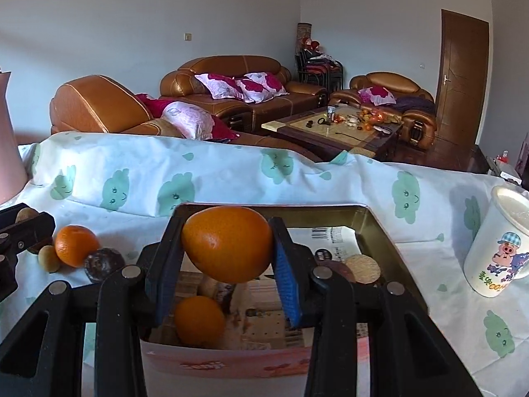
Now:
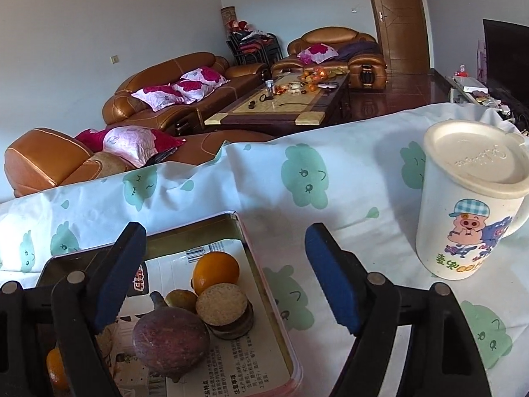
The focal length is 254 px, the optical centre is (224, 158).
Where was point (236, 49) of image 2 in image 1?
[302, 66]
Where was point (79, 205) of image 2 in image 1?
[208, 162]
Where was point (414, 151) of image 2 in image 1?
[473, 203]
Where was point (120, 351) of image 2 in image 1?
[251, 306]
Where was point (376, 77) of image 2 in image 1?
[424, 136]
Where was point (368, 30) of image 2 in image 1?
[430, 89]
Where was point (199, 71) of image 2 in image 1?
[263, 75]
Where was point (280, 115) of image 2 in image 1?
[333, 142]
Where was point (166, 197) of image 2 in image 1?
[305, 179]
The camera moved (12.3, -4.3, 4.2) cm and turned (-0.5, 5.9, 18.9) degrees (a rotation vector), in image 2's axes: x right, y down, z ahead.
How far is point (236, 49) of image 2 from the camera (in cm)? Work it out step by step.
Same point in image 1: (302, 66)
Lens distortion: too large to triangulate
Depth by eye ≈ 386.1 cm
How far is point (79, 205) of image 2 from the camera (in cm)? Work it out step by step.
Same point in image 1: (208, 162)
Lens distortion: too large to triangulate
Depth by eye ≈ 26.1 cm
